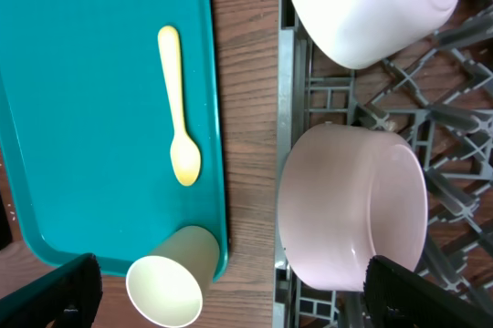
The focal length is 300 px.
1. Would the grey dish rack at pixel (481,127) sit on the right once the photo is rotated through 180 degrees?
No.
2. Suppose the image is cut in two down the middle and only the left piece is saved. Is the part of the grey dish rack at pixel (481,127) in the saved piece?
No.
